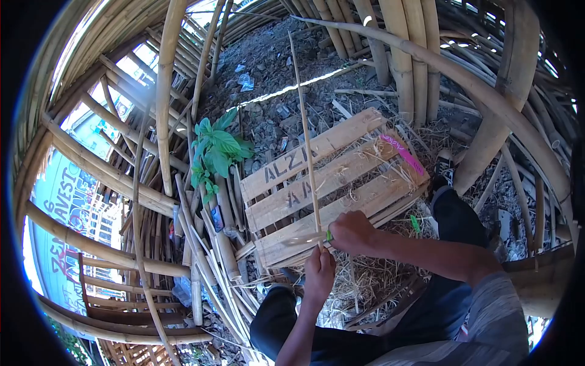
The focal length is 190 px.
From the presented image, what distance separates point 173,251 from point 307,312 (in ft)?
5.03

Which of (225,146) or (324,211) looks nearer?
(324,211)

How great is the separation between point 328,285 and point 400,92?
835 millimetres

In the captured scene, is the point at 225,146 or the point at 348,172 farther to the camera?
the point at 225,146

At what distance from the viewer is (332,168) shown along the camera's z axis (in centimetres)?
59.1

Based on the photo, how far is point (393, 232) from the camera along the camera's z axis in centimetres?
72.9

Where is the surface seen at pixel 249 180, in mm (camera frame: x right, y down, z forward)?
(-190, 4, 702)

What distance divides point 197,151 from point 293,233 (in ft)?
3.31

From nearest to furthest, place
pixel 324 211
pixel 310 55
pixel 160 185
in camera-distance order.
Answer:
pixel 324 211 → pixel 160 185 → pixel 310 55

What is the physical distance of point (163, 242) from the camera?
4.301ft

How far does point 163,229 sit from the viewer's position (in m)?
1.33

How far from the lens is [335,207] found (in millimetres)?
539

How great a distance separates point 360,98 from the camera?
117.5cm

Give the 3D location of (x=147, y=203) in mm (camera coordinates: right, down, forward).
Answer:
(-1153, 180, 1063)

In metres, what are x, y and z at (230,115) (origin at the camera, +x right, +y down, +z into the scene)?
(-0.446, -0.415, 1.100)

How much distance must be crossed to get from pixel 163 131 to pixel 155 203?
28.03 inches

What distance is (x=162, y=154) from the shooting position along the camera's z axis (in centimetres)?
82.0

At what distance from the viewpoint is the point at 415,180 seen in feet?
1.57

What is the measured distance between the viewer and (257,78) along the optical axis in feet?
5.92

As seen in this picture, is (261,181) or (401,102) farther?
(401,102)

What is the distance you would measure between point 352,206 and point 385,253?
21.8 centimetres

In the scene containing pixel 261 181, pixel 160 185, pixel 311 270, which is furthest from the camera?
pixel 160 185

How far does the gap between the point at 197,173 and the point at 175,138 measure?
1000 millimetres
